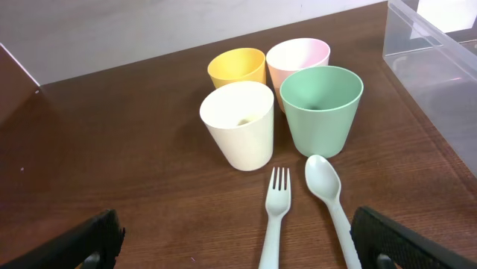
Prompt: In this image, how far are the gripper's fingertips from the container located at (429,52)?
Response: About 28.6cm.

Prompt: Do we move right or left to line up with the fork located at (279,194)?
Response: Right!

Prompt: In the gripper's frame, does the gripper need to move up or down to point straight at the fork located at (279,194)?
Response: Move down.

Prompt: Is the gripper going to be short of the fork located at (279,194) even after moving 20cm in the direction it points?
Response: no

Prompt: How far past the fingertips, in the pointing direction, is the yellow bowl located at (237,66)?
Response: Still 28.5cm.

